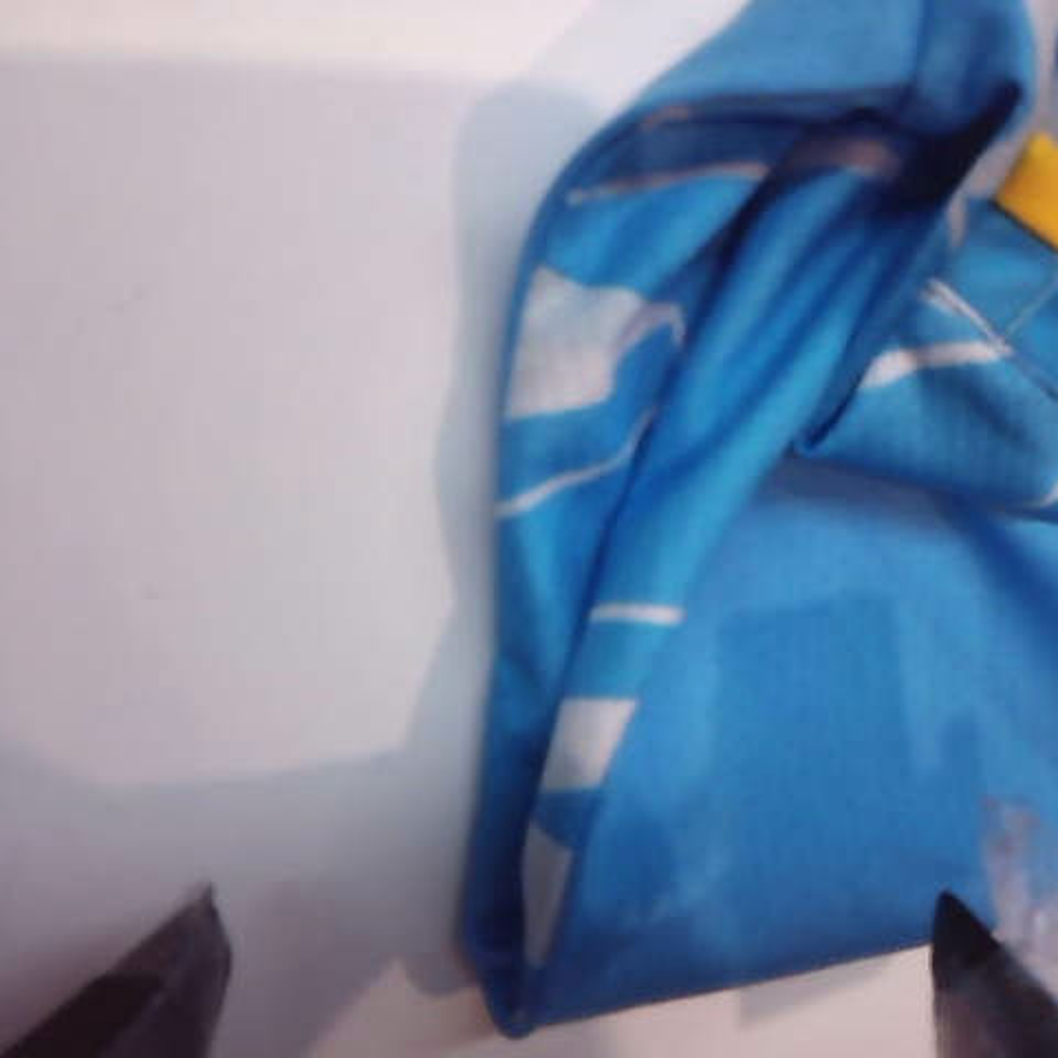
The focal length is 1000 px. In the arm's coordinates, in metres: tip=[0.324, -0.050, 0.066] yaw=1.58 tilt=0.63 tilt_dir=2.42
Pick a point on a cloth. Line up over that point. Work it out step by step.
Cloth: pixel (884, 541)
Spot straight below the gripper: (475, 815)
Error right in the image ≈ 0.066 m
Error up in the image ≈ 0.034 m
Image right, in the arm's axes = (cos(yaw), sin(yaw)) = (cos(1.58), sin(1.58)) = (-0.009, 1.000)
Image up, in the arm's axes = (-sin(yaw), cos(yaw)) = (-1.000, -0.009)
Move = error right × image right + error up × image up = 0.066 × (-0.009, 1.000) + 0.034 × (-1.000, -0.009) = (-0.035, 0.066) m
Target = tip + move = (0.324, -0.050) + (-0.035, 0.066) = (0.289, 0.016) m
Distance to move = √((-0.035)² + 0.066²) = 0.075 m
Lined up before moving (within 0.02 m)? 0.075 ≥ 0.02, so no
